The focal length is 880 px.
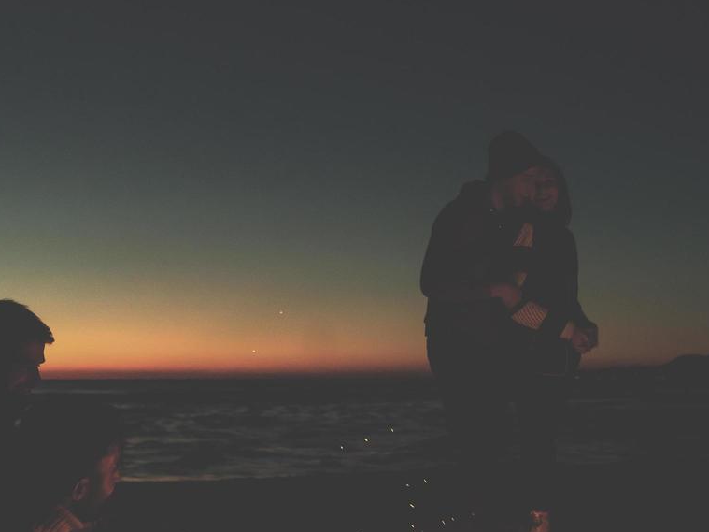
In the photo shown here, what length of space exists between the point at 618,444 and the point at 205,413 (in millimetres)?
19145

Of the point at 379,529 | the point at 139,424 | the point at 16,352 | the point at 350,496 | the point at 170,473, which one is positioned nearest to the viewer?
the point at 16,352

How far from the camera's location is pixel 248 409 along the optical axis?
37788 mm

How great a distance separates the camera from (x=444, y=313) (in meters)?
4.31

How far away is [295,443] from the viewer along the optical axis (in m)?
25.9

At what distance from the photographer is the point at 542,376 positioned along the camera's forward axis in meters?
4.36

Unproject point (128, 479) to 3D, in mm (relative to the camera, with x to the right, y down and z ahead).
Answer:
(-4880, 4618, 18946)

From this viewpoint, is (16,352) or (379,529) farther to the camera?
(379,529)

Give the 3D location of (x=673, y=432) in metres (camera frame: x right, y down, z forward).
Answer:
(9.50, 4.96, 25.57)

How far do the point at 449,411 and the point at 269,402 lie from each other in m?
39.3

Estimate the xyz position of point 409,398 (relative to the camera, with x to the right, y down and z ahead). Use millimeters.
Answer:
(2874, 6914, 45258)

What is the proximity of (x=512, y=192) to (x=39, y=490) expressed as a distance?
2.56 meters

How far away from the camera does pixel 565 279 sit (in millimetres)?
4436

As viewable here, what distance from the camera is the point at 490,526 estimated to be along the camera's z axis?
4.46m

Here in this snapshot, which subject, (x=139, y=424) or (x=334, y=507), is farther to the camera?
(x=139, y=424)

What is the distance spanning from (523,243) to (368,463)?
17.9 m

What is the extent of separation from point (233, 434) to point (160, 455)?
16.9ft

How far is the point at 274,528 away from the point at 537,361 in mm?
3221

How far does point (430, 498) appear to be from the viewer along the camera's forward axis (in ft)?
24.3

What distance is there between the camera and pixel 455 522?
633cm

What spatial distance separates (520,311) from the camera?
4.16 meters

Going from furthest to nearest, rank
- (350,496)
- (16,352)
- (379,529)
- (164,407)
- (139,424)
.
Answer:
1. (164,407)
2. (139,424)
3. (350,496)
4. (379,529)
5. (16,352)

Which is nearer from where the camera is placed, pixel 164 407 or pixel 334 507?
pixel 334 507
